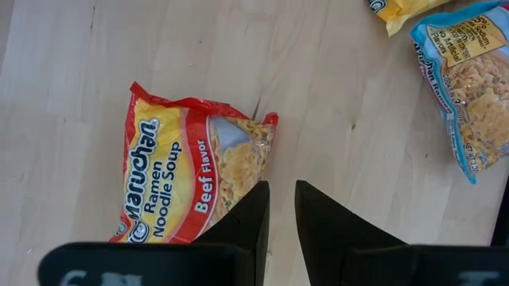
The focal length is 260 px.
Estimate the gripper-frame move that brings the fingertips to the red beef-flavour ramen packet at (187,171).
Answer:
left by 6.0 cm / down by 2.6 cm / forward by 7.1 cm
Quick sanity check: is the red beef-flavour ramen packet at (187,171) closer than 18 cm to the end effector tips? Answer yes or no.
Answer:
yes
